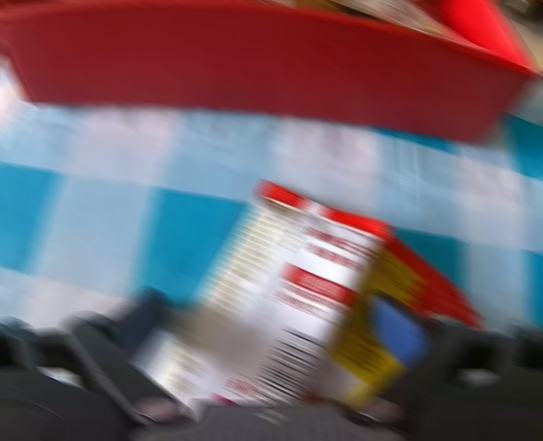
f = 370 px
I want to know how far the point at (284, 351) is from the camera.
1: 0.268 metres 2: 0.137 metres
2
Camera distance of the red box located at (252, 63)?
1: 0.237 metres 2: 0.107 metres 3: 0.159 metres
3
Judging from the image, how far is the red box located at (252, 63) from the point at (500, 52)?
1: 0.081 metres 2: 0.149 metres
2
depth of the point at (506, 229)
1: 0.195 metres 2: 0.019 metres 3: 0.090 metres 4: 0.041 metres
1
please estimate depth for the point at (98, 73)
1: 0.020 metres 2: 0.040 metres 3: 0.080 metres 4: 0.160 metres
4
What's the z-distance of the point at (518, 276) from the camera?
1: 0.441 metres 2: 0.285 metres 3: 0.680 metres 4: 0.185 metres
4
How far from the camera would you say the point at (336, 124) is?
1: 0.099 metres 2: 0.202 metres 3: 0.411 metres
2
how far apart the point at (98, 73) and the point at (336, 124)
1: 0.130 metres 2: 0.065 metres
1
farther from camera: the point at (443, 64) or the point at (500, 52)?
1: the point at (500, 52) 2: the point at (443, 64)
1
